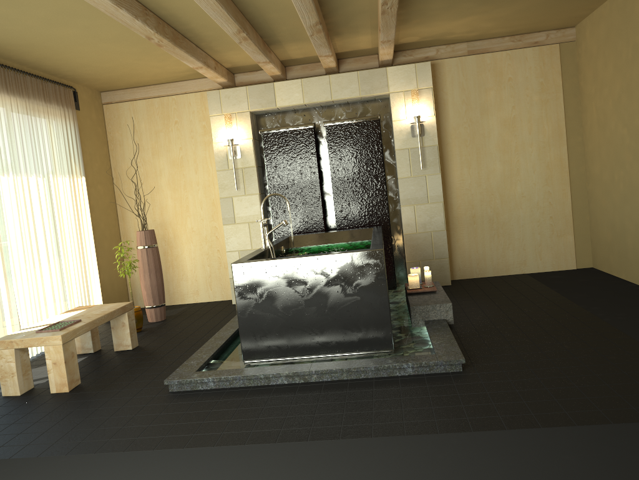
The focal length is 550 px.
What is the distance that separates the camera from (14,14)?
391 cm

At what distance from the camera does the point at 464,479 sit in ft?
7.13

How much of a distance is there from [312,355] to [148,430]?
125 cm

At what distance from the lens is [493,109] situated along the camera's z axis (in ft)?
20.3

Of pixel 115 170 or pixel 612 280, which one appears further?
pixel 115 170

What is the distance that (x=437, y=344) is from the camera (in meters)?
3.70

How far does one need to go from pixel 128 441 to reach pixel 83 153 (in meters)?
4.13

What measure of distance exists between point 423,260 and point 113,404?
3.66 m

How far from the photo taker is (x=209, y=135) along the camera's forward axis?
21.6 feet

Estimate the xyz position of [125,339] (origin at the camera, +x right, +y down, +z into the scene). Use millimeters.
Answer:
(-1679, 933, 4780)

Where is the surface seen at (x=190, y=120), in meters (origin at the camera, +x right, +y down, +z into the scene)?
(-1.54, -1.32, 6.58)

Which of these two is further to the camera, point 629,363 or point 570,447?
point 629,363

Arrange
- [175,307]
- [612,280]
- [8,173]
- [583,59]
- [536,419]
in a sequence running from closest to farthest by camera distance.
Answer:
[536,419], [8,173], [612,280], [583,59], [175,307]

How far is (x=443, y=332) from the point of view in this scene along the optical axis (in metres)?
3.99

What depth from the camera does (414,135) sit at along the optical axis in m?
5.98

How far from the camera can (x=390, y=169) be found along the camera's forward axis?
6.35 metres

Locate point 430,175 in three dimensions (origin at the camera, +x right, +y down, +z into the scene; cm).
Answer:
(120, -61, 601)

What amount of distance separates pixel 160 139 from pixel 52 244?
1913mm

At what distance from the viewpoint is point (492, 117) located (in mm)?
6205

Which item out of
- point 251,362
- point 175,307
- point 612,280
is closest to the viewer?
point 251,362

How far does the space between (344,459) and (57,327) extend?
2622 millimetres

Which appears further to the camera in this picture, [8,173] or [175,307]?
[175,307]

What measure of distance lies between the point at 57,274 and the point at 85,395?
6.64 feet
